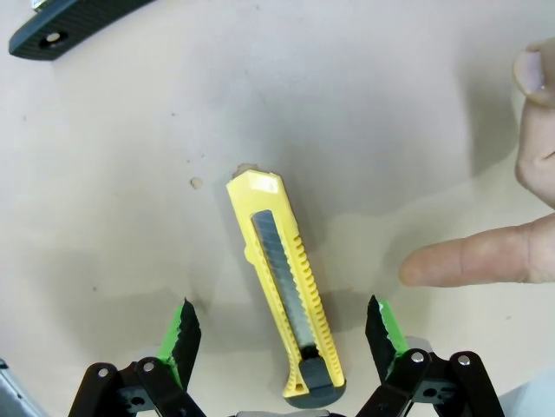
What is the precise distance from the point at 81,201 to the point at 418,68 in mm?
171

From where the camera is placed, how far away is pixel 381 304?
12.4 cm

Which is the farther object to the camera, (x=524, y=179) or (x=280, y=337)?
(x=280, y=337)

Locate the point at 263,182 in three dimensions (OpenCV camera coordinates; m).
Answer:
(-0.006, -0.014, 0.129)

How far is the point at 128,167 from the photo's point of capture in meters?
0.133

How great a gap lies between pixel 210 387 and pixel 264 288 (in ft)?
0.293

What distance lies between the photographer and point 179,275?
15.0 centimetres

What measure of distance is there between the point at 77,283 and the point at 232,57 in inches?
5.83

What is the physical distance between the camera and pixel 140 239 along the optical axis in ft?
0.474

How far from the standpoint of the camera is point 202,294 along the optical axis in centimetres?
15.3

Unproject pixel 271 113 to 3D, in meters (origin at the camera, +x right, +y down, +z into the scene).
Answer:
(-0.002, -0.042, 0.124)

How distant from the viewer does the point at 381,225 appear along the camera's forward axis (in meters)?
0.139

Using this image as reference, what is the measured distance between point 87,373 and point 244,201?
0.300 ft

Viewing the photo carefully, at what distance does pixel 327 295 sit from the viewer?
0.151 metres

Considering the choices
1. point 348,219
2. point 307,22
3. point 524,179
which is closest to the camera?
point 524,179

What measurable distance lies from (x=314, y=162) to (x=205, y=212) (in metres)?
0.053

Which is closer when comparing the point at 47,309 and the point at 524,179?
the point at 524,179

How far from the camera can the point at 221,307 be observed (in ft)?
0.510

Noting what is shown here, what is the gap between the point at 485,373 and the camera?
0.078 m

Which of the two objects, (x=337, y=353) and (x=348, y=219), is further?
(x=337, y=353)

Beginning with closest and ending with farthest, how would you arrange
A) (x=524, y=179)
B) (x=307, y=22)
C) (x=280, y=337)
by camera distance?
1. (x=524, y=179)
2. (x=307, y=22)
3. (x=280, y=337)

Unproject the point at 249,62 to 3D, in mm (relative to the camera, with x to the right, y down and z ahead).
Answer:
(-12, -62, 118)

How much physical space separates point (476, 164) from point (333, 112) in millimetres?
74
